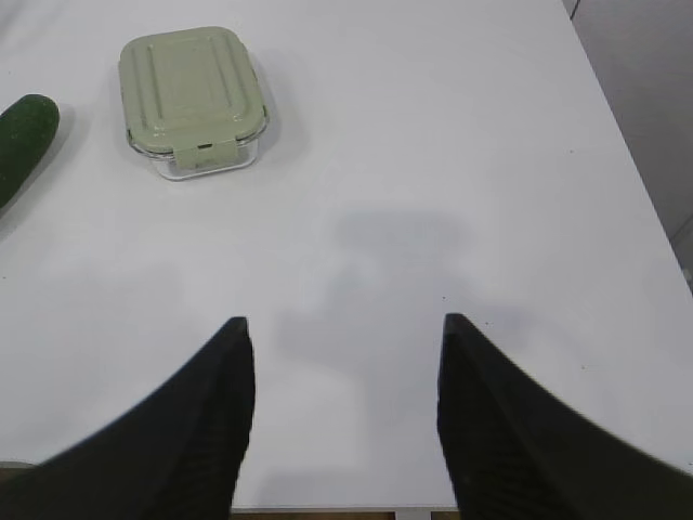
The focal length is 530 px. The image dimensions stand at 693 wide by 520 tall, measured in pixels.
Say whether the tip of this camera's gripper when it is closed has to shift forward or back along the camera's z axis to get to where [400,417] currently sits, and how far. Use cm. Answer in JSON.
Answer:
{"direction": "forward", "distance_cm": 21.6}

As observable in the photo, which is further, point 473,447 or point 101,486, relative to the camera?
point 473,447

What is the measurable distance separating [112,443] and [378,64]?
1.643 ft

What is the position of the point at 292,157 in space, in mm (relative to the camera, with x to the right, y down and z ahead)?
(-49, -71, 458)

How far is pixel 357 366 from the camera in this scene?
0.35 meters

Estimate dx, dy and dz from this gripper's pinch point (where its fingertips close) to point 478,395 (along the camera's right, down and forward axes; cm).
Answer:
(2.3, 0.1, -3.0)

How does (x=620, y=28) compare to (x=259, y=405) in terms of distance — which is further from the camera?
(x=620, y=28)

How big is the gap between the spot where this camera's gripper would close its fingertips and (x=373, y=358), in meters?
0.24

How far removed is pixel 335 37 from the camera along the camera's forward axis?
1.799 ft

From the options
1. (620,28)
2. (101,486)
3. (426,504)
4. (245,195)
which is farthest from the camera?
(620,28)

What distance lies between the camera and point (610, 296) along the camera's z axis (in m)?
0.39

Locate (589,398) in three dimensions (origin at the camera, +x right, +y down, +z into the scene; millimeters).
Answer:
(155, 102, 346)

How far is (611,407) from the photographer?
0.34 m

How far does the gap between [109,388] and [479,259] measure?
0.27 m

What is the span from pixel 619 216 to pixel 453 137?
151mm

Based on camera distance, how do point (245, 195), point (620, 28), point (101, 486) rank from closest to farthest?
point (101, 486)
point (245, 195)
point (620, 28)

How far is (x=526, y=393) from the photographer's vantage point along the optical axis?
3.36 inches

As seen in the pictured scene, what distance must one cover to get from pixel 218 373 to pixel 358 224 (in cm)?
33.1

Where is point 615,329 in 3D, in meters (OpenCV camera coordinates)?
(0.186, 0.063, 0.374)

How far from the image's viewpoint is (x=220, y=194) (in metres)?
0.43

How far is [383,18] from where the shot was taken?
0.56 meters

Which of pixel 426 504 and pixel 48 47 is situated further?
pixel 48 47

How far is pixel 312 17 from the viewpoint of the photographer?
563 millimetres

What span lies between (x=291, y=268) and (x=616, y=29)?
0.62 meters

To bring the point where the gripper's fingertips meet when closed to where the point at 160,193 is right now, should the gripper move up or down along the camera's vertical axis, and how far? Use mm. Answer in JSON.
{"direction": "up", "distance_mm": 63}

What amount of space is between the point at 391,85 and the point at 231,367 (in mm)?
452

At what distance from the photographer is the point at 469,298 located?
38.4 cm
